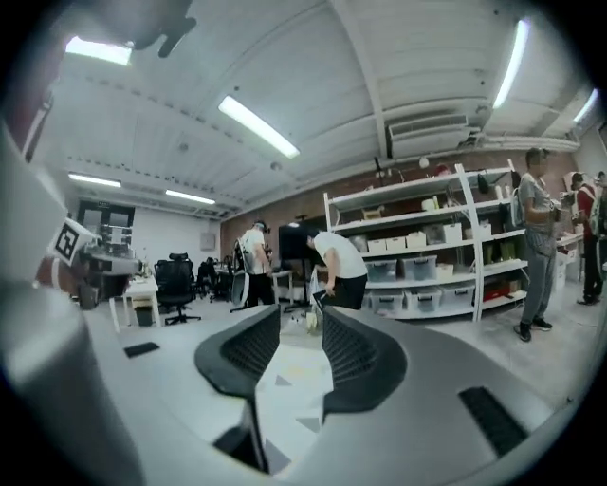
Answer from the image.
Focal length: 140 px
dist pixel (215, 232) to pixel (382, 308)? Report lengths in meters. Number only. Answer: 5.75
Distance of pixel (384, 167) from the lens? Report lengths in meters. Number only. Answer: 2.32
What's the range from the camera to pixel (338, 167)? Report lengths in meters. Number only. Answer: 2.95
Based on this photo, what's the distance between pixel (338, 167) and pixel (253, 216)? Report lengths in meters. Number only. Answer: 2.73
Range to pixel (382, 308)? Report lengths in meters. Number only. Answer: 1.63
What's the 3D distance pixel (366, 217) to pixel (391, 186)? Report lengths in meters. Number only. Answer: 0.56
